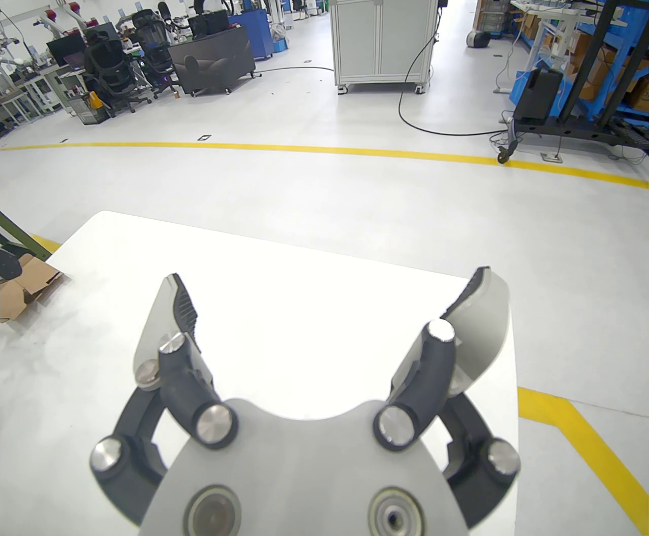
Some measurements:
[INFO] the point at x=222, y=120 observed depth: 240.2cm.
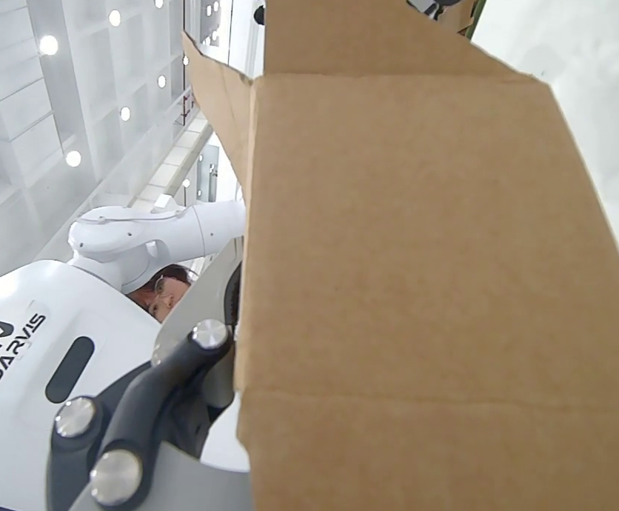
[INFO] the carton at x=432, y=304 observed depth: 6.8cm.
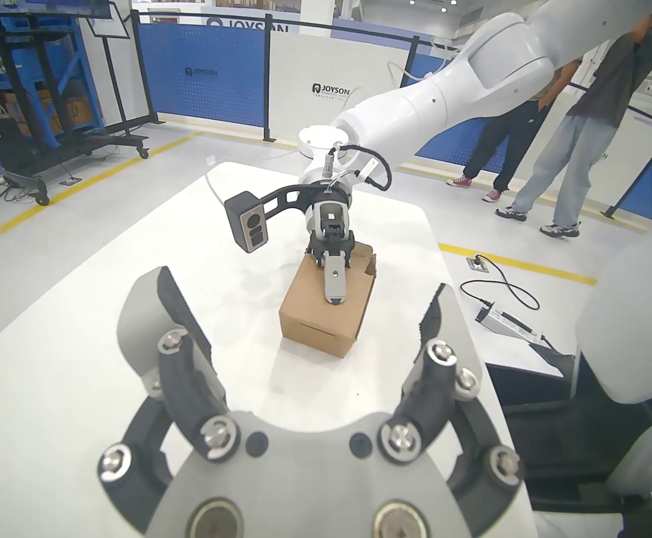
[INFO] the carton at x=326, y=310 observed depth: 25.3cm.
